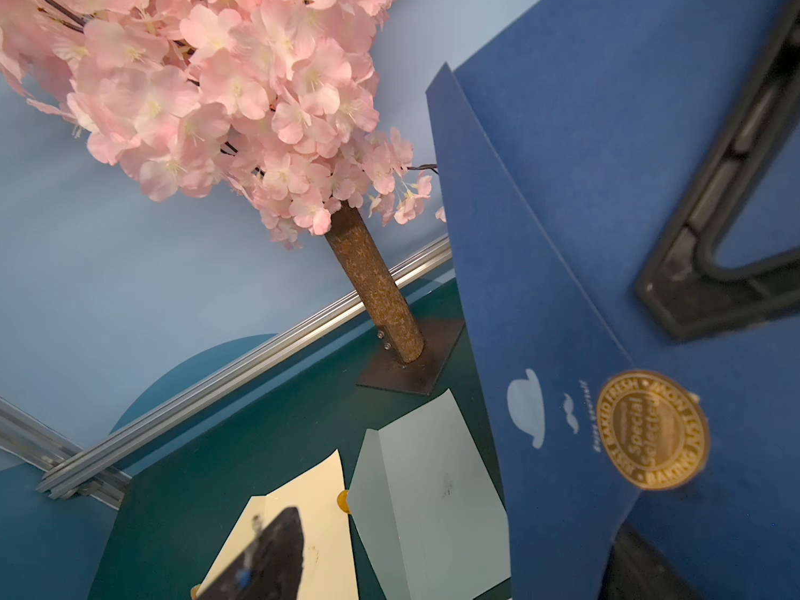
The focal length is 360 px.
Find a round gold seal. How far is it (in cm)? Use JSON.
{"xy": [654, 429], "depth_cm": 7.4}
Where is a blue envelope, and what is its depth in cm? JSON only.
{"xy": [579, 114], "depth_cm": 8.9}
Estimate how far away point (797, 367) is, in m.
0.061
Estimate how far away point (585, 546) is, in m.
0.085
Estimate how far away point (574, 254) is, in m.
0.090
